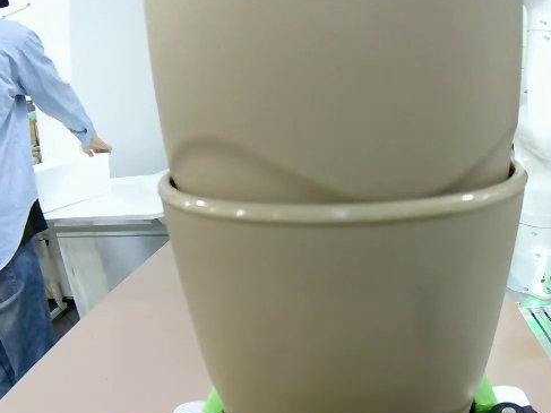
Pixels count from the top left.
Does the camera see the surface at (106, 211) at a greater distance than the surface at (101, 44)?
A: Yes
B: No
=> B
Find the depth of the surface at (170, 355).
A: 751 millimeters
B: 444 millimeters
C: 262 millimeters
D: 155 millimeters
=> B
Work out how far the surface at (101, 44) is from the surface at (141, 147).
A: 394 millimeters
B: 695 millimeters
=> B
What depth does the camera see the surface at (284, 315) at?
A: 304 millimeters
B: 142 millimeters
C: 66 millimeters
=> C
